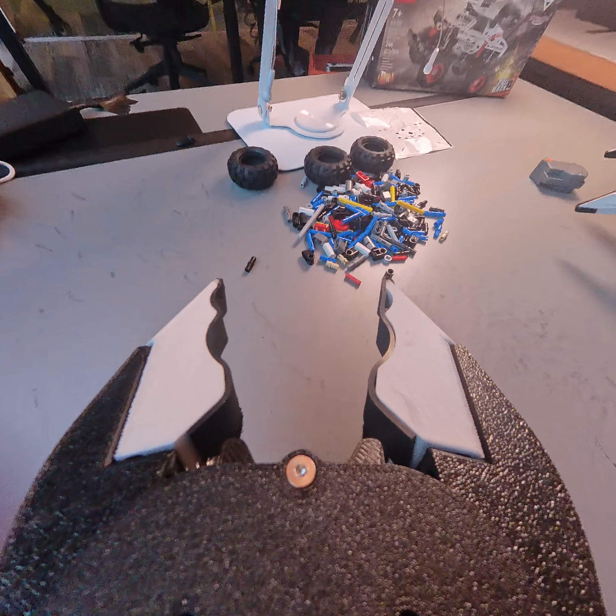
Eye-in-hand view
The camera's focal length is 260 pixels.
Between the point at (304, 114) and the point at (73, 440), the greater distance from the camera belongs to the point at (304, 114).
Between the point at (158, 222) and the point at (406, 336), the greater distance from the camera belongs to the point at (158, 222).
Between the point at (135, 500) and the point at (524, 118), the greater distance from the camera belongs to the point at (524, 118).
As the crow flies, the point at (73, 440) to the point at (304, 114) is 45.3 centimeters.
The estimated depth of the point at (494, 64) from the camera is 45.0 centimeters.
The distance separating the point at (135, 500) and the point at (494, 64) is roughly 70.8 centimeters.
